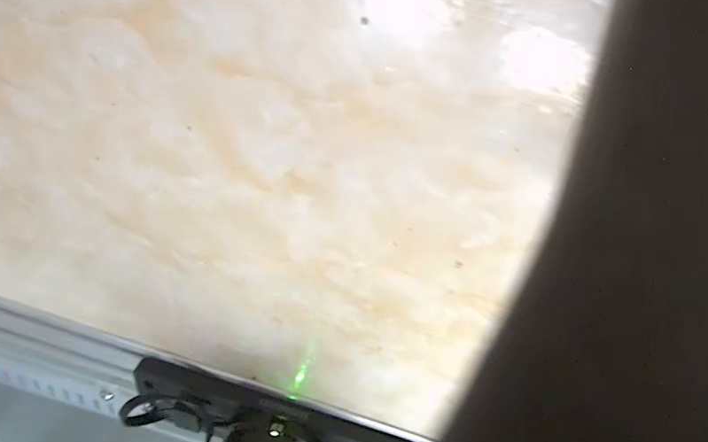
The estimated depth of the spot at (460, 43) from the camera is 201 mm.
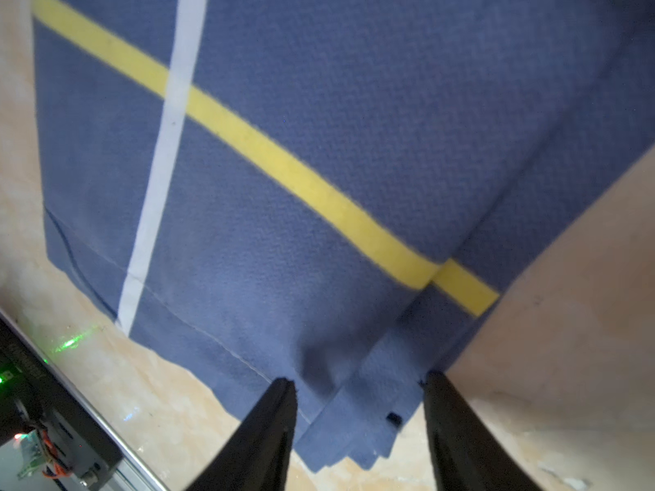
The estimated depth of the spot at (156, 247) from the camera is 113 mm.
